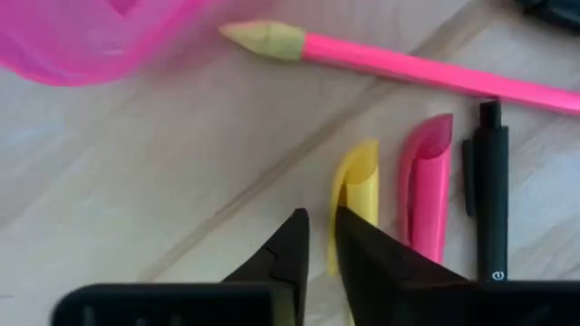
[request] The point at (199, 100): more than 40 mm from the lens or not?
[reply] yes
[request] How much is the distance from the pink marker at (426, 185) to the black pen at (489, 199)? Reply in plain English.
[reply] It comes to 23 mm.
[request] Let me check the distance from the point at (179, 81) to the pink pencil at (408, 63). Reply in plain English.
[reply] Around 64 mm.
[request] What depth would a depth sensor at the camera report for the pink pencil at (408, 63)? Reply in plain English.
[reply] Approximately 79 mm.
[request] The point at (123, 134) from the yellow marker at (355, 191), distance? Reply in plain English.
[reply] Roughly 73 mm in a straight line.
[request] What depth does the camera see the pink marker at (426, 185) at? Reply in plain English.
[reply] Approximately 91 mm.
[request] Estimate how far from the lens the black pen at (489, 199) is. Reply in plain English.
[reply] 94 mm, roughly.
